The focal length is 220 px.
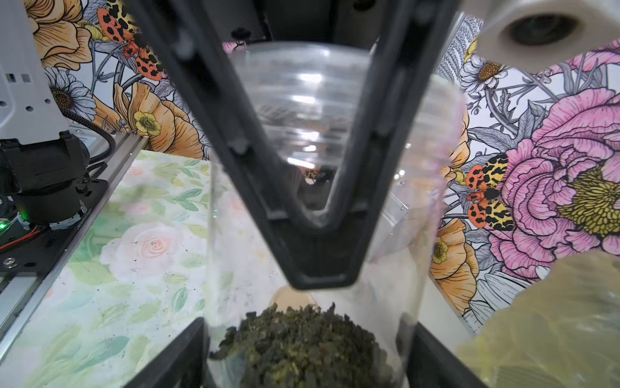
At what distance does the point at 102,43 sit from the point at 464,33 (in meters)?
0.83

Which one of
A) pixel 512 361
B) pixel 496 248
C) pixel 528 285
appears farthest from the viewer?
pixel 496 248

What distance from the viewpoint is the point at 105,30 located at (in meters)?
0.44

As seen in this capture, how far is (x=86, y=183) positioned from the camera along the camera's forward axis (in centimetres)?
38.9

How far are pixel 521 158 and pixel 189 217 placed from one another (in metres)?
0.66

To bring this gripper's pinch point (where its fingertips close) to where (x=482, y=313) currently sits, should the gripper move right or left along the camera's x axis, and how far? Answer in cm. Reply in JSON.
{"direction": "right", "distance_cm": 37.8}

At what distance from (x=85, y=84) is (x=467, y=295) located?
0.95 metres

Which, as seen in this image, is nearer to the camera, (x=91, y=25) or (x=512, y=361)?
(x=512, y=361)

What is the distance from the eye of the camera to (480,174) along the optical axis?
491 millimetres

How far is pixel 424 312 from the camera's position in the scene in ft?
1.49

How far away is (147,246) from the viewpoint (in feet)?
1.16

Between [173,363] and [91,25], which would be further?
[91,25]

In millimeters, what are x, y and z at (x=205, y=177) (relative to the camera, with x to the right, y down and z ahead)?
(-240, -57, 525)

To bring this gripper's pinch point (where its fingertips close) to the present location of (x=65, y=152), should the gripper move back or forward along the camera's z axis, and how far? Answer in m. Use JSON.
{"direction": "forward", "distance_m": 0.183}

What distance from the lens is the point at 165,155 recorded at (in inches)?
21.19

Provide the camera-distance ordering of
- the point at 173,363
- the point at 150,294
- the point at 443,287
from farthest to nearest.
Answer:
1. the point at 443,287
2. the point at 150,294
3. the point at 173,363

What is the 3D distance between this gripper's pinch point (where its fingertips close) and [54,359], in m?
0.32

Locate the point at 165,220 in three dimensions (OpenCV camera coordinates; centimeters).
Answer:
(-25.5, 3.0, 40.0)

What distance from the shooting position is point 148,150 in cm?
57.7

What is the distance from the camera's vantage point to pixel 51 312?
0.26 m

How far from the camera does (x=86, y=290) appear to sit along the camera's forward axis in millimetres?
283

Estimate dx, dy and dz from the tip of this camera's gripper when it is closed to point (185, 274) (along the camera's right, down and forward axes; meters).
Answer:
(-0.186, 0.053, 0.244)

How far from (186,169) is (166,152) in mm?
138

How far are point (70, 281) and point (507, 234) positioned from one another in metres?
0.73

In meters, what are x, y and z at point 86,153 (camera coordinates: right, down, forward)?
(-0.309, -0.066, 0.307)

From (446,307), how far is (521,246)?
0.19m

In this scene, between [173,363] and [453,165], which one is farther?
[453,165]
